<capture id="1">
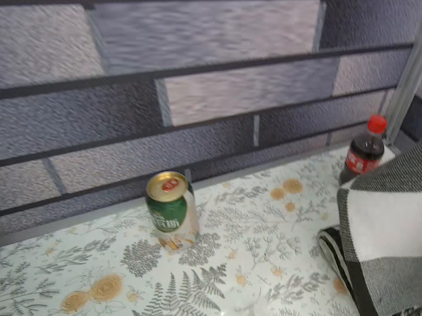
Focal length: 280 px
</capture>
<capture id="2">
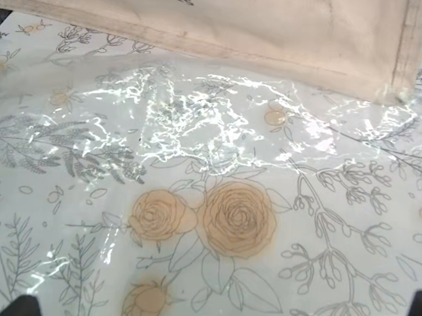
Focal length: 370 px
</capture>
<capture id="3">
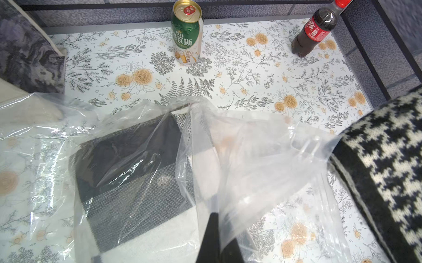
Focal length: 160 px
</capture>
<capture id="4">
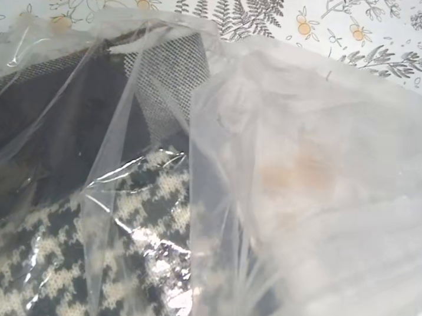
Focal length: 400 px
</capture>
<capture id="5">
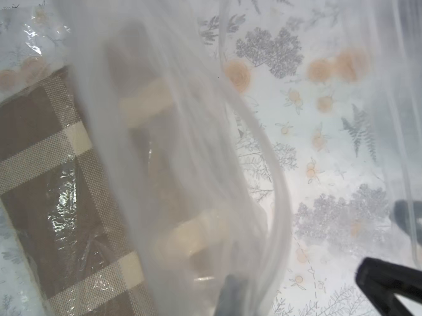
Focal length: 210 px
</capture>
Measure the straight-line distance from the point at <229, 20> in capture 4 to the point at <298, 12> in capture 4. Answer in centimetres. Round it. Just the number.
7
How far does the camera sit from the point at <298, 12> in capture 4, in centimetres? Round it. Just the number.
38
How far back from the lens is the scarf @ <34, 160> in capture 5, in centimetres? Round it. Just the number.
27
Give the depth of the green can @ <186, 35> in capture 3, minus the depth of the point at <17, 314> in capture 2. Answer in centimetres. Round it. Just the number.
22
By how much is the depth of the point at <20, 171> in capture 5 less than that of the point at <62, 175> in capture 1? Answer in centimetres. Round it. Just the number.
24
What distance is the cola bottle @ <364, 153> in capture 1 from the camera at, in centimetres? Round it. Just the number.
46
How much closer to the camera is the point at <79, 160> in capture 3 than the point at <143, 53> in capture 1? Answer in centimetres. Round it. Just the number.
17
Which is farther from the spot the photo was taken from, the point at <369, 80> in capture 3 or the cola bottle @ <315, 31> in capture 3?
point at <369, 80> in capture 3
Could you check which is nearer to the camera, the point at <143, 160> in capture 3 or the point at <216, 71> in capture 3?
point at <143, 160> in capture 3
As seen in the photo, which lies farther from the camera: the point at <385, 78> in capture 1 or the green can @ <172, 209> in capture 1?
point at <385, 78> in capture 1
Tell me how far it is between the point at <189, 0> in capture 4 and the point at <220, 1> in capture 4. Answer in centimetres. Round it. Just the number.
3
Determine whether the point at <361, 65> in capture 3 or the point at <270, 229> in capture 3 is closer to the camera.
point at <270, 229> in capture 3
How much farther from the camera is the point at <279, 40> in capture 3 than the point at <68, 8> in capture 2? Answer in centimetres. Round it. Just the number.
21
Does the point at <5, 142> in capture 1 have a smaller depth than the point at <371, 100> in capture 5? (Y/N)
N.
